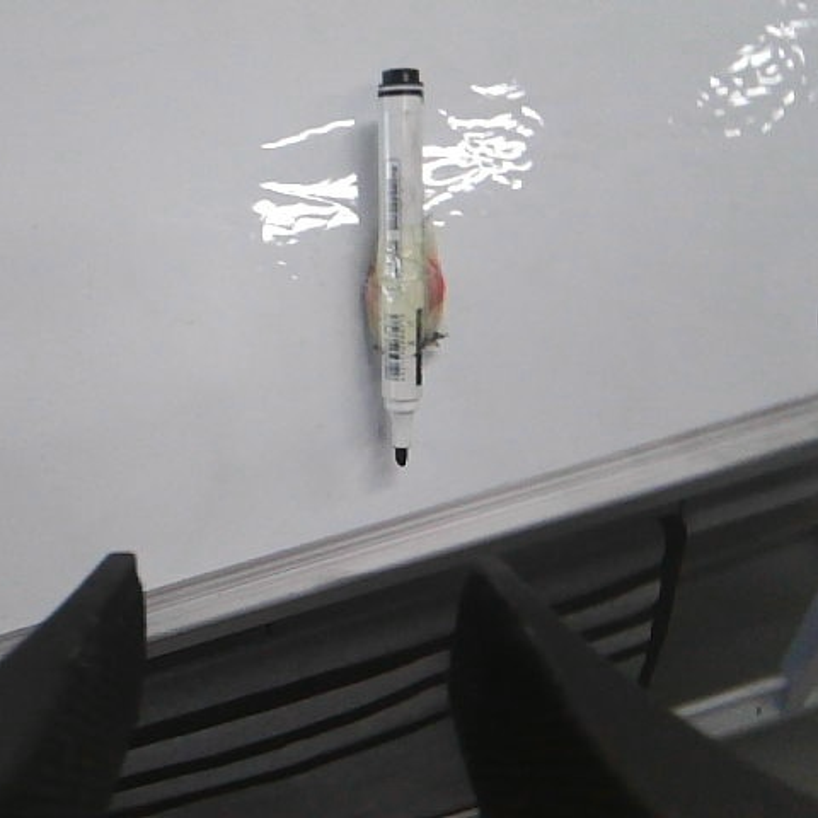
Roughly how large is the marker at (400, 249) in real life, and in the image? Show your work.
Actual span ≈ 13.7 cm
Edge pixels: (400, 69), (400, 464)
Span in pixels = 464 - 69 = 395 px
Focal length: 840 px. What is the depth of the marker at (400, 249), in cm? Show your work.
Distance = focal length × actual span / span in pixels = 840 × 13.7 / 395 = 29.1 cm
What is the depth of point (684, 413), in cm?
33.6
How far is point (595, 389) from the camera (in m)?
0.330
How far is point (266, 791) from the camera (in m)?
0.511
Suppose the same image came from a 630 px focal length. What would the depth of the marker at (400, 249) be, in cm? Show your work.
Distance = focal length × actual span / span in pixels = 630 × 13.7 / 395 = 21.9 cm
